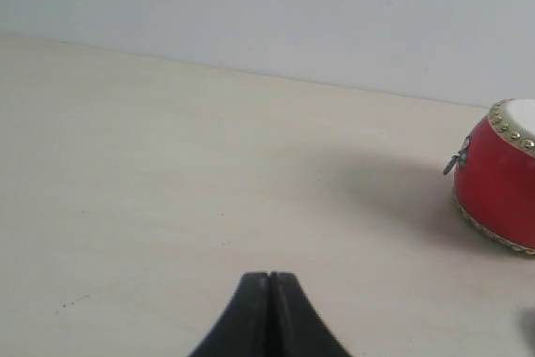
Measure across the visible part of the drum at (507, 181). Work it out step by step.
Actual span ≈ 13.6 cm
Opposite edges: (507, 100), (507, 247)
Apparent span = 247 − 100 = 147 px
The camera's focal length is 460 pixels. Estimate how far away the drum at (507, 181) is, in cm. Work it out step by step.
Distance = focal length × actual span ÷ apparent span = 460 × 13.6 ÷ 147 = 42.6 cm
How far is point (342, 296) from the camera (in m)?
0.356
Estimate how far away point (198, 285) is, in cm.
34.4
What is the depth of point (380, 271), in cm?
38.4
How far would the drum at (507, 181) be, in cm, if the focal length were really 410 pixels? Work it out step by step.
Distance = focal length × actual span ÷ apparent span = 410 × 13.6 ÷ 147 = 37.9 cm
